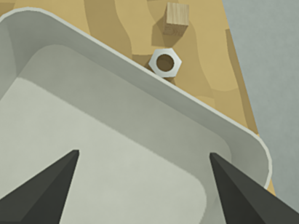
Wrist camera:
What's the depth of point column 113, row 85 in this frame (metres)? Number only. 0.27
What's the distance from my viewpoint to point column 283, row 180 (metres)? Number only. 1.20
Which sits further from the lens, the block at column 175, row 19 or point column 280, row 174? point column 280, row 174
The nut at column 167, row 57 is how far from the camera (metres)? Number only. 0.27
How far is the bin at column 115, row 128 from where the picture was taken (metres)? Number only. 0.26
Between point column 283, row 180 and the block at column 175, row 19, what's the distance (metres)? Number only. 1.33
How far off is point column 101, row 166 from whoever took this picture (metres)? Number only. 0.25
